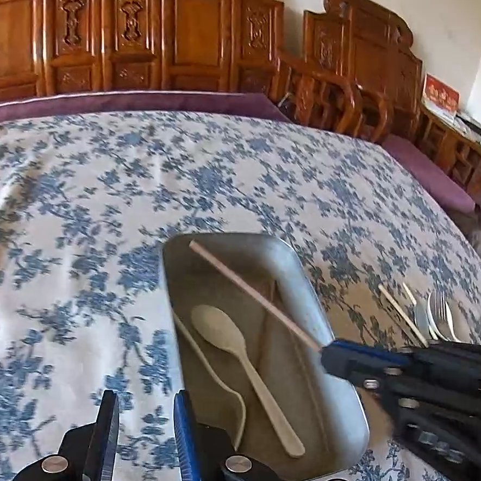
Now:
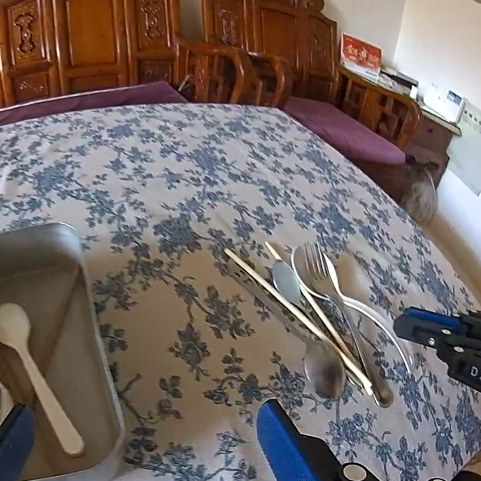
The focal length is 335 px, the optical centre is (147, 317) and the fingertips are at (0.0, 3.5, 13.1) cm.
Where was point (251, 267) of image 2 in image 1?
[397, 304]
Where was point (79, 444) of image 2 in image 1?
[300, 448]
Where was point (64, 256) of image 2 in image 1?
[267, 268]
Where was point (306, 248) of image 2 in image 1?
[436, 295]
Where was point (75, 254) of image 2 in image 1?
[281, 268]
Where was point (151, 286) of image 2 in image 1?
[331, 308]
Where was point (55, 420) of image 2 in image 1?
[278, 425]
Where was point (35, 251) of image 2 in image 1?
[238, 257]
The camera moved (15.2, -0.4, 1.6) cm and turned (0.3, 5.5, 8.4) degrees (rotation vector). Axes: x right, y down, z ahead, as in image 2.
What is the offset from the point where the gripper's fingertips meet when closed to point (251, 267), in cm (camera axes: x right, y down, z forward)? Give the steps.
Same point in image 1: (397, 304)
Lens distortion: too large to triangulate
Depth by eye ≈ 32.5 cm
Right of the camera ≈ 10.5 cm
Down from the camera ≈ -5.1 cm
Offset = (right, down, depth) - fingertips = (10.5, -5.1, 32.5) - (0.0, 3.5, 13.1) = (10.5, -8.6, 19.4) cm
Between the fingers? no
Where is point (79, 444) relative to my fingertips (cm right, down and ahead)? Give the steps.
Same point in image 1: (300, 448)
Lens distortion: too large to triangulate
Depth by eye ≈ 21.3 cm
Right of the camera ≈ -4.6 cm
Down from the camera ≈ 8.6 cm
Offset = (right, down, depth) - fingertips = (-4.6, 8.6, 21.3) - (0.0, 3.5, 13.1) = (-4.6, 5.1, 8.2) cm
Between the fingers? no
